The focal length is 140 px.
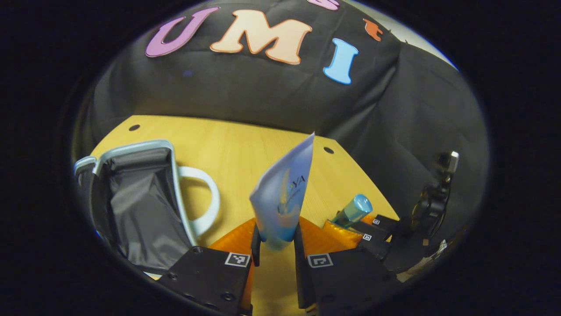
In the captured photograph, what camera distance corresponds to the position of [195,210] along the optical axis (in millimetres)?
213

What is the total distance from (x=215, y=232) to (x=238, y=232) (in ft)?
0.472

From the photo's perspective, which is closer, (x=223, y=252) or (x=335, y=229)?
(x=223, y=252)

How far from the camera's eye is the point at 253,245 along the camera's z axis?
8.3 cm

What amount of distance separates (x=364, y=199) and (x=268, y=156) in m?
0.317

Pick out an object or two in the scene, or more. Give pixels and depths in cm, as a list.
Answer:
- tube [282,197]: 8.3 cm

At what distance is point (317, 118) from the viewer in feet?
2.030

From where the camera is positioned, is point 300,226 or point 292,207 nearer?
point 292,207

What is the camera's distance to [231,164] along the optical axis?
356 millimetres

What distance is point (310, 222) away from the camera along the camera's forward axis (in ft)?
0.399

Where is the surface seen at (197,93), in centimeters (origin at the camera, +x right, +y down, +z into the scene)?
(-32.6, -30.0, 41.9)

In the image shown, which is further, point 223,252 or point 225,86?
point 225,86

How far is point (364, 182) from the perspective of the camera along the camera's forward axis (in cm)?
49.0

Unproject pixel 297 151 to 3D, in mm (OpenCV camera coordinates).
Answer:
(10, -6, 80)

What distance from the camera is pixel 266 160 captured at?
418 mm

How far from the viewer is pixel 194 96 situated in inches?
16.73

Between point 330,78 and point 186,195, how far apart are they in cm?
69.9

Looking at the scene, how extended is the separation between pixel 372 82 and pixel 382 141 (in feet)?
1.250
